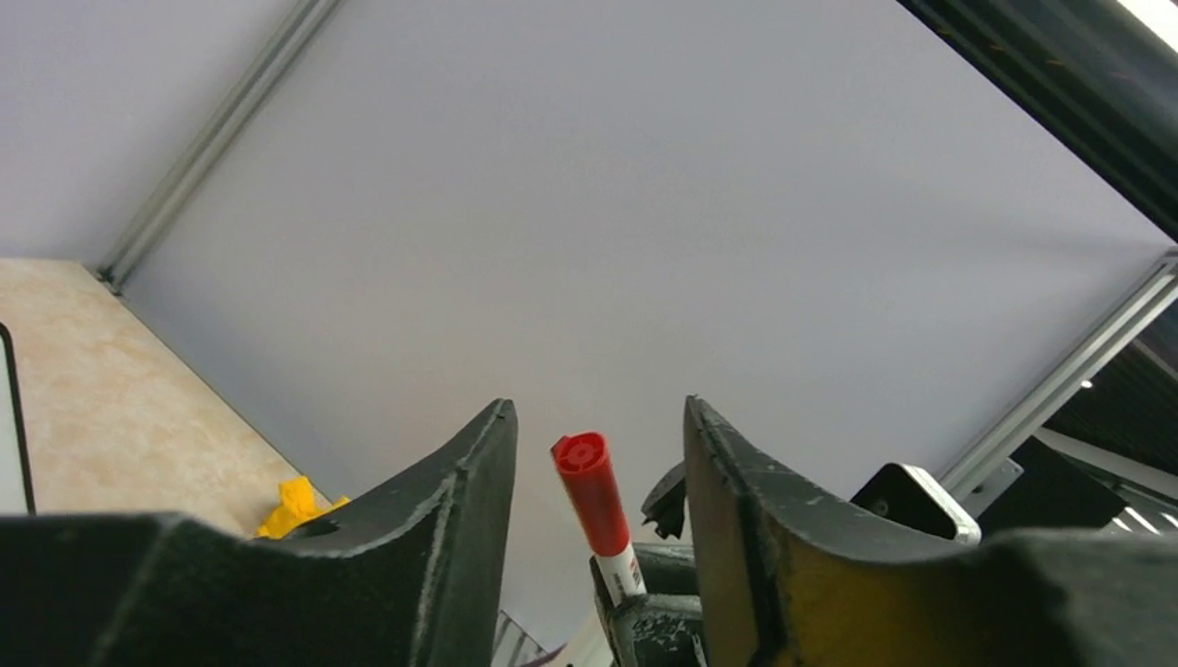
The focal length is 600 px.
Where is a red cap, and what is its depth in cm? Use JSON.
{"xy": [578, 450], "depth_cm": 13.2}
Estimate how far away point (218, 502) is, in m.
0.640
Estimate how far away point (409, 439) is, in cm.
82.7
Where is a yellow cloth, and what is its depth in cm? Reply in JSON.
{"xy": [296, 506], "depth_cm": 63.2}
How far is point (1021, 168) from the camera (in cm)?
71.4
